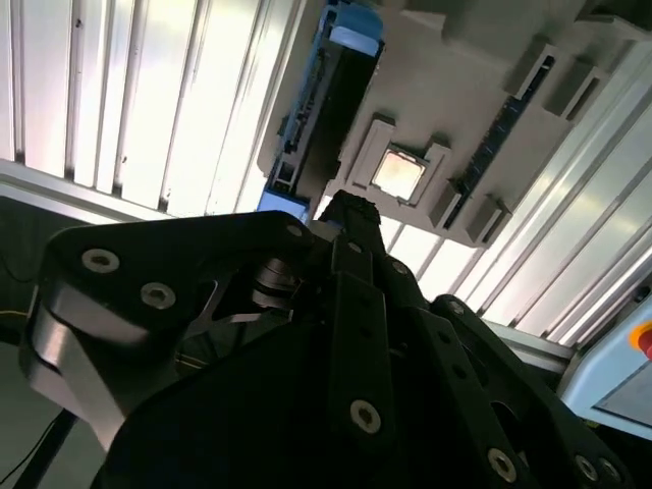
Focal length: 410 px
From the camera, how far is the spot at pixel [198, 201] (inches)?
13.8 in
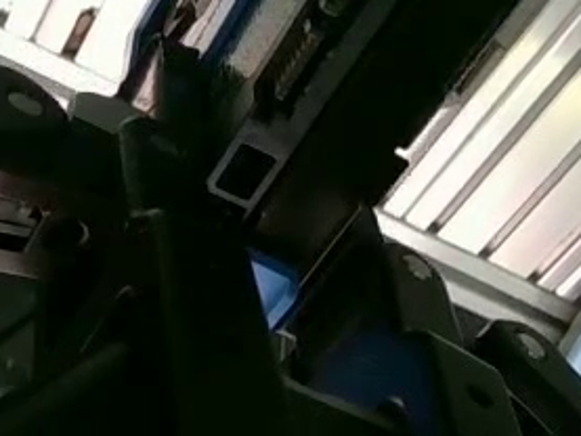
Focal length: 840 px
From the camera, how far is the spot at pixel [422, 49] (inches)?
4.3 in
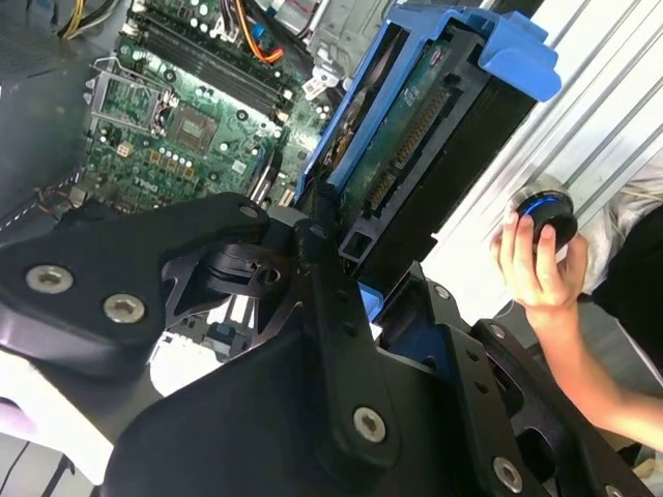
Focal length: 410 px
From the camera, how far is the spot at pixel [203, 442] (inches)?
2.3 in
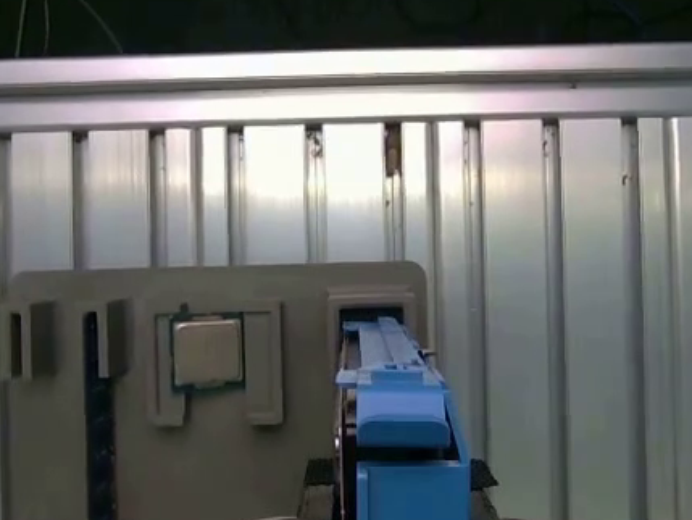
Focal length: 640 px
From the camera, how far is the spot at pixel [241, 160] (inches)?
12.9 in
